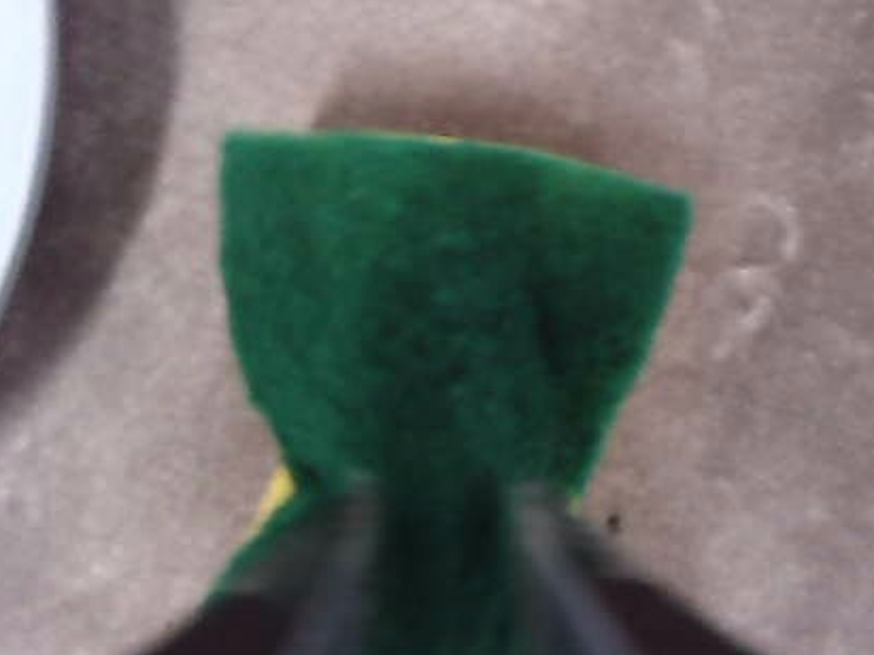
the sponge located at column 451, row 300 distance along gripper axis: 0.7 cm
the sponge located at column 451, row 300 alignment move from the gripper's centerline: 0.1 cm right, 2.8 cm up
